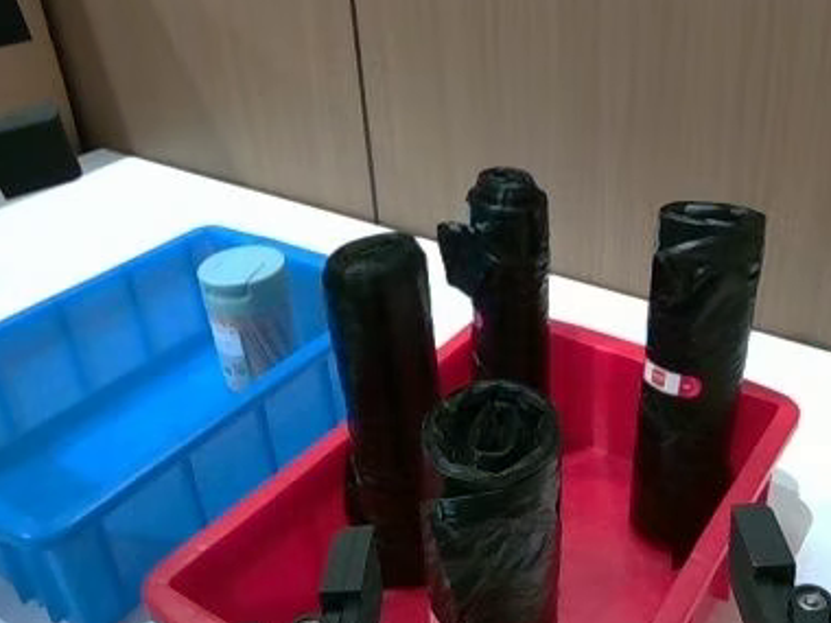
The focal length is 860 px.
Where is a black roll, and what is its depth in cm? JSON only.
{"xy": [490, 521], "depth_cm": 22.7}
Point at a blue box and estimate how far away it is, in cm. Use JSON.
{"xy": [79, 436], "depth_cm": 48.6}
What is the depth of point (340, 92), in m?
0.698
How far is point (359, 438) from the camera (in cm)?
35.6
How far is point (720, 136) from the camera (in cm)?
54.5
